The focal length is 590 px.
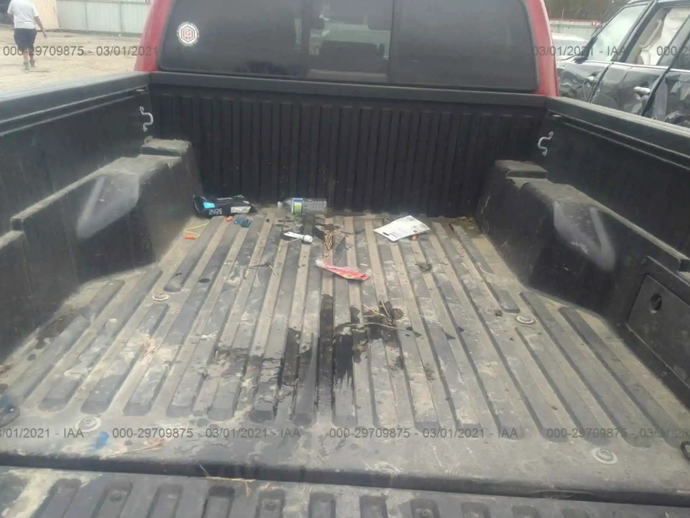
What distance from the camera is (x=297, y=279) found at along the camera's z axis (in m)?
2.80

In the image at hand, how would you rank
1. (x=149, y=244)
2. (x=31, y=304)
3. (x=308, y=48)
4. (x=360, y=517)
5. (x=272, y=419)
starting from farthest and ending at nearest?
1. (x=308, y=48)
2. (x=149, y=244)
3. (x=31, y=304)
4. (x=272, y=419)
5. (x=360, y=517)

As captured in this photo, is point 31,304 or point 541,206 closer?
point 31,304

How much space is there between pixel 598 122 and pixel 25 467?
270 cm

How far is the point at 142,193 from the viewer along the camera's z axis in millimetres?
2768

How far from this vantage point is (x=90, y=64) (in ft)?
57.2

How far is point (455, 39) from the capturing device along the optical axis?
11.1 feet

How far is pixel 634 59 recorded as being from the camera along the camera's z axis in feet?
23.3

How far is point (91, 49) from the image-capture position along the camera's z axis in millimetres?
21686

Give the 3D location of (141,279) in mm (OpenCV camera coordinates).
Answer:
(-934, 93, 2662)

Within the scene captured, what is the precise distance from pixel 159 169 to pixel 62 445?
172 cm

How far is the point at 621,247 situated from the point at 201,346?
5.75 feet

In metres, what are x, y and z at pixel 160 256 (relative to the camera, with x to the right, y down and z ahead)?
(-0.92, -0.01, 2.89)

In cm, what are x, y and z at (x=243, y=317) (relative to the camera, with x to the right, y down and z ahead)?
(-42, 24, 240)

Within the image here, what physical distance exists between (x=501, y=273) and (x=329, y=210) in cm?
117

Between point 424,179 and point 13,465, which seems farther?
point 424,179

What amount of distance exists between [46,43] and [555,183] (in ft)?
80.4

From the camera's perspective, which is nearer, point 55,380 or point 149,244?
point 55,380

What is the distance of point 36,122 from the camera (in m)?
2.22

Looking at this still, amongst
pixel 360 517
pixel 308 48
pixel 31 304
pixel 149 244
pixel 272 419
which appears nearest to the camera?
pixel 360 517

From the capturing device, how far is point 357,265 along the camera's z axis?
302 cm

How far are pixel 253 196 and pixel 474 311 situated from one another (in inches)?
65.8

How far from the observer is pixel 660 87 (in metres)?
6.05
